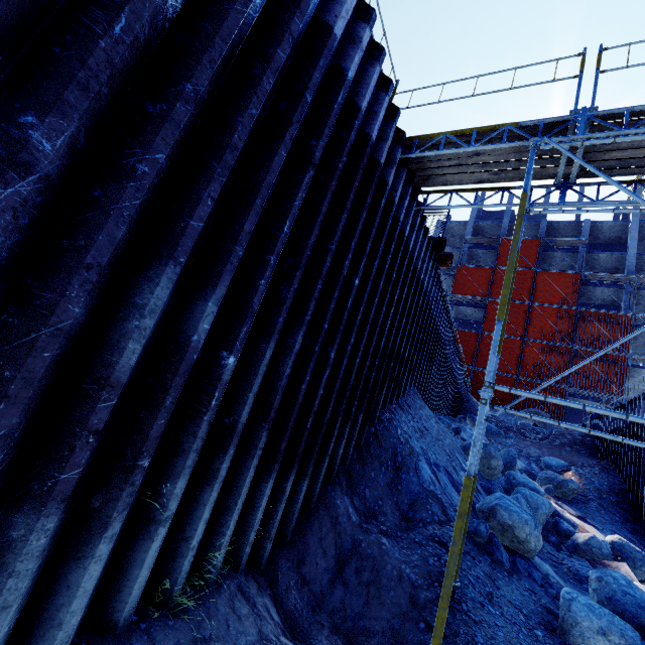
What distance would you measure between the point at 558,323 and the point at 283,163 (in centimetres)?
3677

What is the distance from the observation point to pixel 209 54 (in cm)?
253

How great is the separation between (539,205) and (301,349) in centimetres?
534

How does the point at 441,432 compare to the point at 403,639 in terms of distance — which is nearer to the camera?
the point at 403,639

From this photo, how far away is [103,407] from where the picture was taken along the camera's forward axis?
7.43 feet

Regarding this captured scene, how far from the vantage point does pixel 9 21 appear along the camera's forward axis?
1668 mm

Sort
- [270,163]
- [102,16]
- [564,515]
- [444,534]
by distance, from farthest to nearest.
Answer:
[564,515]
[444,534]
[270,163]
[102,16]

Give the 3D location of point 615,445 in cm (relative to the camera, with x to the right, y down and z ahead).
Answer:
(1533, 647, 1689)

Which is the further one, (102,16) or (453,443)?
(453,443)

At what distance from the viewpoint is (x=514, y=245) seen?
4461 millimetres

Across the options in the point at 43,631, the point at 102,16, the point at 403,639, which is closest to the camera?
the point at 102,16

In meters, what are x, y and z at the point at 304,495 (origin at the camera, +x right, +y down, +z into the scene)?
(-0.29, 2.82, 5.25)

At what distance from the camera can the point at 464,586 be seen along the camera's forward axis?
15.8 feet

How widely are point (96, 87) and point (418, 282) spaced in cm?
785

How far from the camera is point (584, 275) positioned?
32.9 meters

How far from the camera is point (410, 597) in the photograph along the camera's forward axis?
14.8 ft

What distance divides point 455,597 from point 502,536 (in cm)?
278

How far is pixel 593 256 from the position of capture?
1385 inches

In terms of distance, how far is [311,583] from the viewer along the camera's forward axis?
14.7 ft

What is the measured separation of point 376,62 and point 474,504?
892 cm

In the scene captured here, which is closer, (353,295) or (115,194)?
(115,194)

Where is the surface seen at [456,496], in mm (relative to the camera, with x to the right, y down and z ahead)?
(2921, 3803, 7055)

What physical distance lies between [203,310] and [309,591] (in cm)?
417
